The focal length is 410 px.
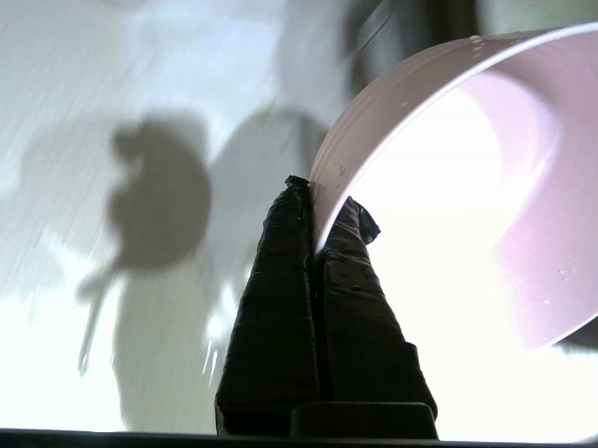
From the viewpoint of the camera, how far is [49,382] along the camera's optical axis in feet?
0.947

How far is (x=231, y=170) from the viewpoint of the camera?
14.90 inches

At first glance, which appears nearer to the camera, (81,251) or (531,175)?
(531,175)

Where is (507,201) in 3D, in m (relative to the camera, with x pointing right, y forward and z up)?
(0.091, 0.185, 0.010)

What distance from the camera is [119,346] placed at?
0.313 meters

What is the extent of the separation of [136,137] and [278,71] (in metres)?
0.160

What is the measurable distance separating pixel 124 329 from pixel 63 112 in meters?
0.191

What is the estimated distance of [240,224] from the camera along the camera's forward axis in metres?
0.371

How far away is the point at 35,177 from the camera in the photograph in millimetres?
312

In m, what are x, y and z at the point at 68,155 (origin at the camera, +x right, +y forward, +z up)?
(-0.193, 0.326, 0.058)

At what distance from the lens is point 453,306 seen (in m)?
0.192

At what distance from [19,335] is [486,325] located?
0.313 metres

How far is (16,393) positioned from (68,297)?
0.076 metres

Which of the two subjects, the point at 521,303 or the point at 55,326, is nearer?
the point at 521,303

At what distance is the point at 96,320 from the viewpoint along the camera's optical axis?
0.310m

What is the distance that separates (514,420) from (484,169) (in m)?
0.377

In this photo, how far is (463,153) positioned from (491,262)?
5.6 cm

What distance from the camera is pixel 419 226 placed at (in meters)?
0.186

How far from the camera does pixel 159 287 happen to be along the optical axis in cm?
33.4

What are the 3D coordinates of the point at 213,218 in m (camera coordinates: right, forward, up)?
(-0.078, 0.363, 0.006)

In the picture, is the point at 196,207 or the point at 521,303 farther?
the point at 196,207
